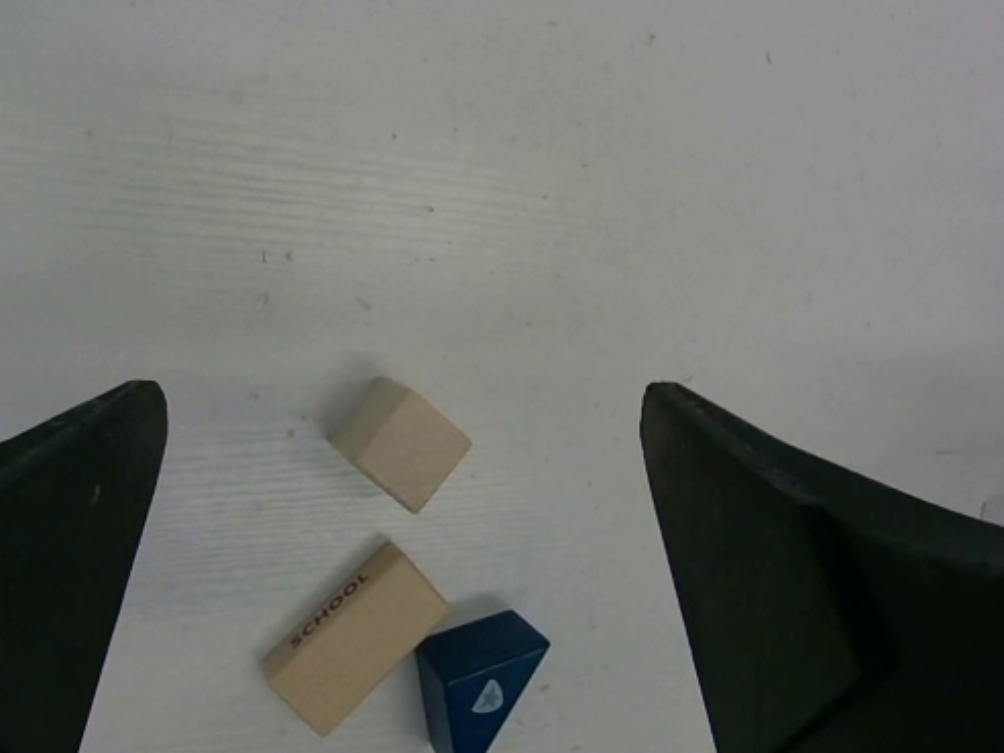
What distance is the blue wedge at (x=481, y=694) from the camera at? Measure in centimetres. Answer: 26.4 centimetres
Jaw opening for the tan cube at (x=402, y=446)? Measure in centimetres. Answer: 3.7 centimetres
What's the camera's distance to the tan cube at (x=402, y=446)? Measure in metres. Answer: 0.249 metres
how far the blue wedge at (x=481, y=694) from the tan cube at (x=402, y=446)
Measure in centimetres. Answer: 9.1 centimetres
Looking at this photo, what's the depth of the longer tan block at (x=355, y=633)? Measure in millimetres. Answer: 262 millimetres
